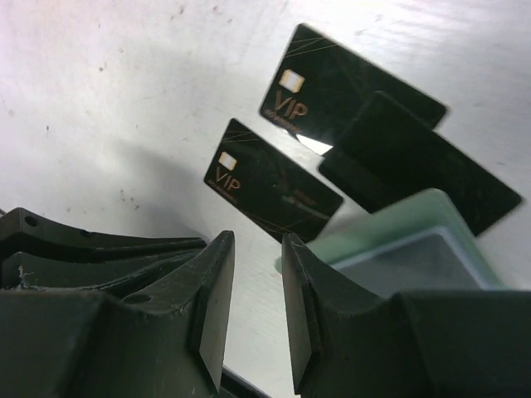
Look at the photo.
After applying np.flipud to the image, which would appear lower, the black credit card at [321, 86] or the black VIP card at [264, 184]?
The black credit card
If a horizontal line swept down the image from its top edge, which would it touch first, the black credit card at [321, 86] or the black VIP card at [264, 184]?
The black credit card
